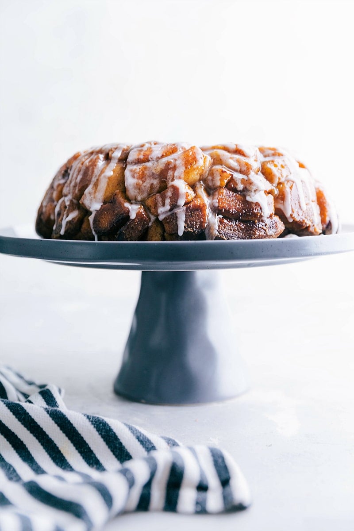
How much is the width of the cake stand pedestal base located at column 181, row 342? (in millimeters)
114

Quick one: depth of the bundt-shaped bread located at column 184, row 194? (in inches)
28.0

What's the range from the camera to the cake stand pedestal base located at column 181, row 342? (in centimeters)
79.8

